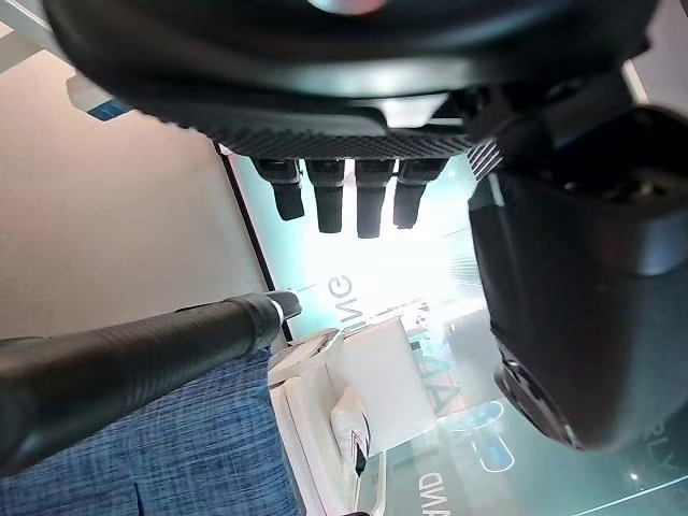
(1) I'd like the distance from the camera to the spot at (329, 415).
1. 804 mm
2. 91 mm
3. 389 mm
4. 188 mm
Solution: 1
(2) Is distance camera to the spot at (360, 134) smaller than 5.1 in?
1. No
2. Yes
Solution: 2
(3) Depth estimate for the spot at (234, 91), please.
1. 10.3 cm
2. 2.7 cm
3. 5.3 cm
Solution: 3
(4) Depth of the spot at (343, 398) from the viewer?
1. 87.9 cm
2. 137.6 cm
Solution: 1
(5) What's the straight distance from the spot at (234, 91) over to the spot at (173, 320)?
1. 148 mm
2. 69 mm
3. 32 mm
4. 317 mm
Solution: 2
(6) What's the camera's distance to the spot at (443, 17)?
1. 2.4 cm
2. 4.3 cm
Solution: 2
